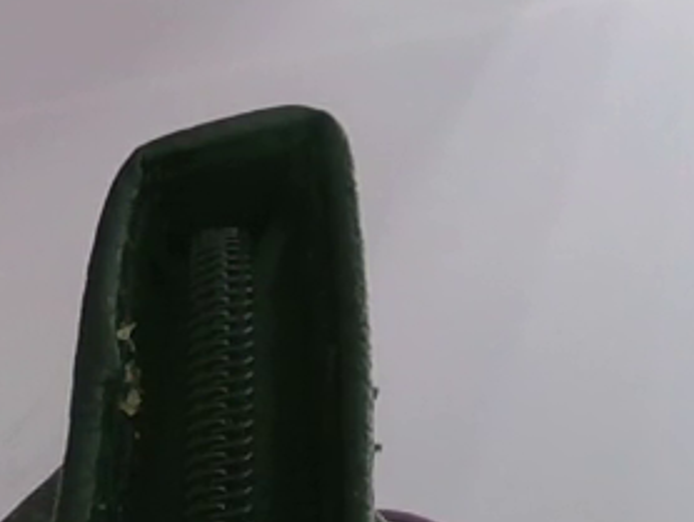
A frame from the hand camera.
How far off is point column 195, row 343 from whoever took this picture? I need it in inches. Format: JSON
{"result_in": 3.7}
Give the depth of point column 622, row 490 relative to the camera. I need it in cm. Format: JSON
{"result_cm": 84.9}
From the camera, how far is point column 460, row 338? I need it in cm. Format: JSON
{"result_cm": 87.6}
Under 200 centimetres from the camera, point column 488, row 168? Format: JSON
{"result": true}
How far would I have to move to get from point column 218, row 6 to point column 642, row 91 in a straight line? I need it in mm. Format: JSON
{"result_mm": 393}
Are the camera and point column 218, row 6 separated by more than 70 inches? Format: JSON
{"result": false}
